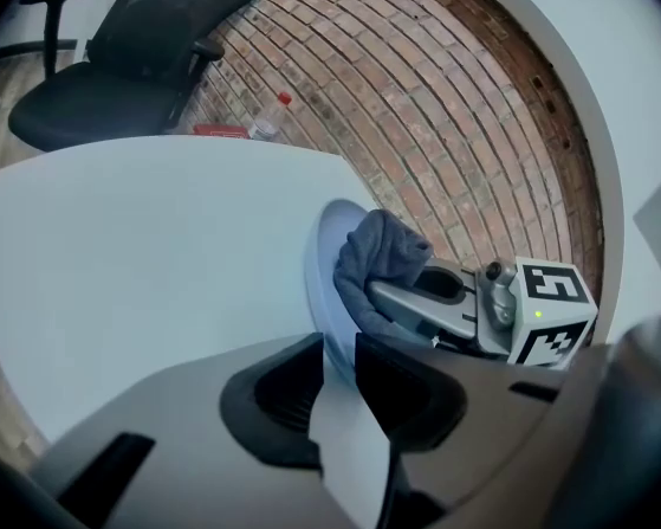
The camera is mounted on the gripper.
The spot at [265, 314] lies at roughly 120 mm from the camera.
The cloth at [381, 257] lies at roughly 149 mm from the camera.
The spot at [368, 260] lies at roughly 154 mm from the camera.
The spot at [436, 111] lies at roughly 319 mm from the camera.
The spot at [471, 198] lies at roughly 390 mm from the camera.
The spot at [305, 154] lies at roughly 261 mm from the camera.
